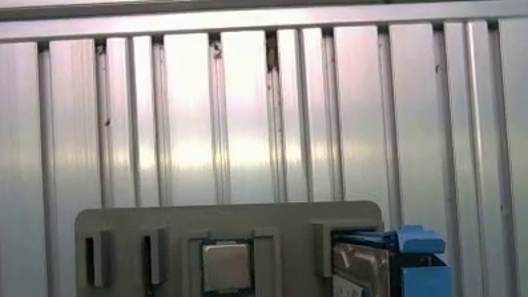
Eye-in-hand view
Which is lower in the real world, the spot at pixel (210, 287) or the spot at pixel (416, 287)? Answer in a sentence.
It's the spot at pixel (210, 287).
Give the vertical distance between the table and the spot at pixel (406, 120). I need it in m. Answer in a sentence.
It's 0.000m up.
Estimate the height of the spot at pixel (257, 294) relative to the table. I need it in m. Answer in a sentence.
It's 0.015m up.
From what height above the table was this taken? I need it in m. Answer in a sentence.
It's 0.365m up.
